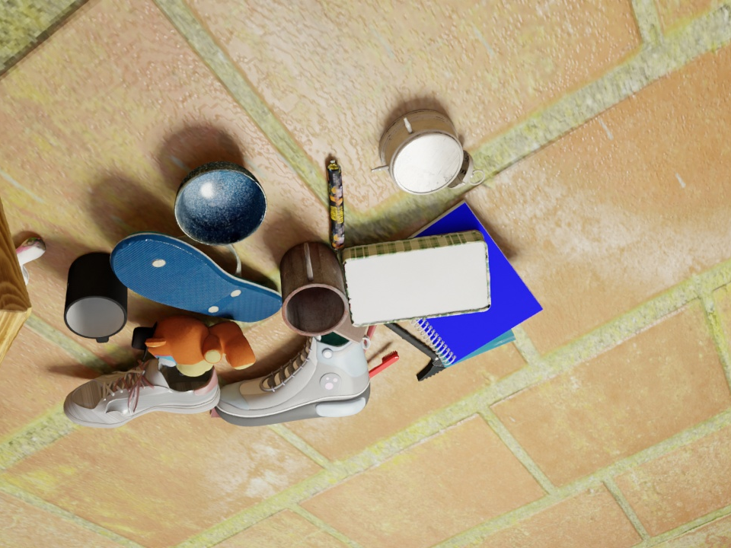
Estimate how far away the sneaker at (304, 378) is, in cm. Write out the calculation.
Opposite edges: (220, 391), (370, 376)
Actual size across the view: about 24.0 cm
Apparent size = sqrt((370 - 220)^2 + (391 - 376)^2) = 151 px
Focal length: about 700 px
Depth = focal length * actual size / apparent size = 700 * 24.0 / 151 = 111.3 cm
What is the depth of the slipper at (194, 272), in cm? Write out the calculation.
Opposite edges: (115, 245), (265, 319)
Actual size across the view: about 22.8 cm
Apparent size = sqrt((265 - 115)^2 + (319 - 245)^2) = 167 px
Depth = focal length * actual size / apparent size = 700 * 22.8 / 167 = 95.6 cm
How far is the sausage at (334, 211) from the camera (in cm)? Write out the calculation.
Opposite edges: (333, 158), (339, 253)
Actual size across the view: about 12.9 cm
Apparent size = sqrt((339 - 333)^2 + (253 - 158)^2) = 95 px
Depth = focal length * actual size / apparent size = 700 * 12.9 / 95 = 95.1 cm
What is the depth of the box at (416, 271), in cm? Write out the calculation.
Opposite edges: (346, 287), (489, 269)
Actual size across the view: about 20.6 cm
Apparent size = sqrt((489 - 346)^2 + (287 - 269)^2) = 144 px
Depth = focal length * actual size / apparent size = 700 * 20.6 / 144 = 100.1 cm
